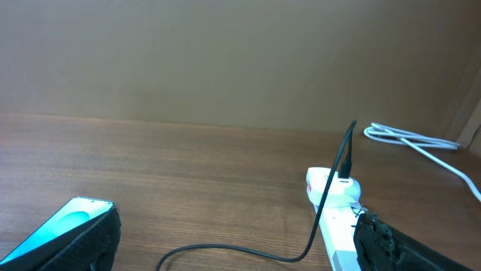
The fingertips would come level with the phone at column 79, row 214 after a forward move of 18.2 centimetres.
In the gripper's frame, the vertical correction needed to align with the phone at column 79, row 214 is 16.4 centimetres down.
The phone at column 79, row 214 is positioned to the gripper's left.
